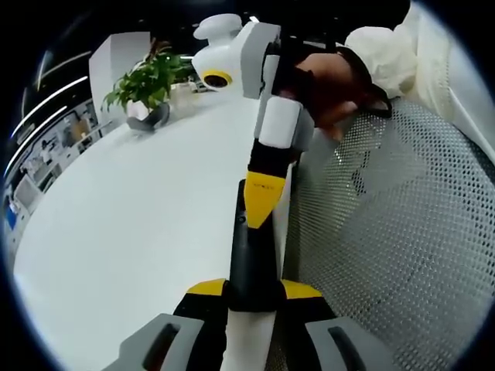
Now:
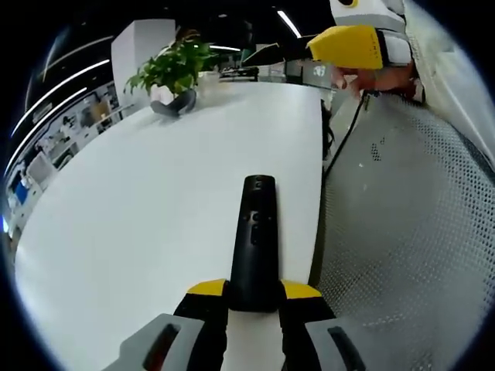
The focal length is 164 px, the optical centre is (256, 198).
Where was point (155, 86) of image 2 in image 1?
[130, 101]
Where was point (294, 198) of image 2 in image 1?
hidden
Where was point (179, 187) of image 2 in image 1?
[158, 198]
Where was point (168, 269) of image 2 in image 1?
[154, 275]
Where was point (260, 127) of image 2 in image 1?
[232, 134]
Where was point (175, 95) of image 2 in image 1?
[149, 110]
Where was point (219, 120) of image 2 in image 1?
[193, 131]
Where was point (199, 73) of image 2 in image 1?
[172, 86]
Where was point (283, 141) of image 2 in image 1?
hidden
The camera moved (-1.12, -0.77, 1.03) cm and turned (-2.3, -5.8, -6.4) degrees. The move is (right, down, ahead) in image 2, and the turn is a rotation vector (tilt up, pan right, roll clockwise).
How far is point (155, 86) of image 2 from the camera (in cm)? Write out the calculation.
Match in image 1: (130, 101)
Lens distortion: too large to triangulate
Depth by eye ≈ 44.4 cm
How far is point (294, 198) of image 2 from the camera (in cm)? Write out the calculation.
Match in image 1: hidden, so can't triangulate
Depth by eye ≈ 19.3 cm
